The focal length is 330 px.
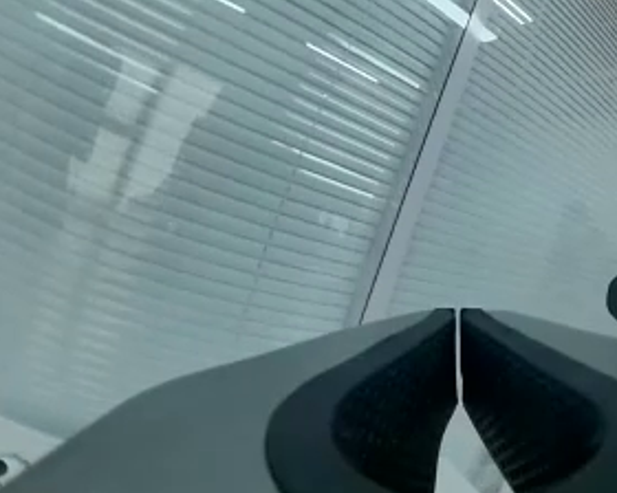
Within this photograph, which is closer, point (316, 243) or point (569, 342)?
point (569, 342)

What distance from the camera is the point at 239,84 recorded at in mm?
423

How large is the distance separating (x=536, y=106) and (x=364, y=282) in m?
0.485

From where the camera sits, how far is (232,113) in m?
0.433

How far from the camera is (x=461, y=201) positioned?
1.739ft

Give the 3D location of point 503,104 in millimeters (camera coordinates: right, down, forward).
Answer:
(345, -254, 494)

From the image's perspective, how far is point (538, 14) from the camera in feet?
1.484

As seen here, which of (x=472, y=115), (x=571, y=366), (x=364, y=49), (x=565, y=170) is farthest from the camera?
(x=565, y=170)

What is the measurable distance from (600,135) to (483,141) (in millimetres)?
410

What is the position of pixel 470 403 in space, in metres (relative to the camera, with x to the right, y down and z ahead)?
(0.050, 0.057, 0.105)

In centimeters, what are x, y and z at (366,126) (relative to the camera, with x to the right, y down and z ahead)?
(7.9, -17.5, 47.1)

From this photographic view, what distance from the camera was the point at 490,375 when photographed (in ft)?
0.288

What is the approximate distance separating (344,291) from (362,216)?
122mm

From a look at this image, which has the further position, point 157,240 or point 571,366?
point 157,240

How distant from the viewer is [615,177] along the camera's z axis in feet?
2.017

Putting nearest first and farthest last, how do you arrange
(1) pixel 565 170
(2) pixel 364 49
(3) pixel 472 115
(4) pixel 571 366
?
(4) pixel 571 366
(2) pixel 364 49
(3) pixel 472 115
(1) pixel 565 170

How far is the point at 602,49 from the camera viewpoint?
0.504m

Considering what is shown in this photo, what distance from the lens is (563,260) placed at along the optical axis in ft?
2.073

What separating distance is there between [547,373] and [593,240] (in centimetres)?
87.9

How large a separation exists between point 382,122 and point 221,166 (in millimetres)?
237

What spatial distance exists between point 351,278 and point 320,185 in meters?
0.154

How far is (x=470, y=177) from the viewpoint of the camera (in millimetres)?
522

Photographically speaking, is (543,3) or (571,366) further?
(543,3)
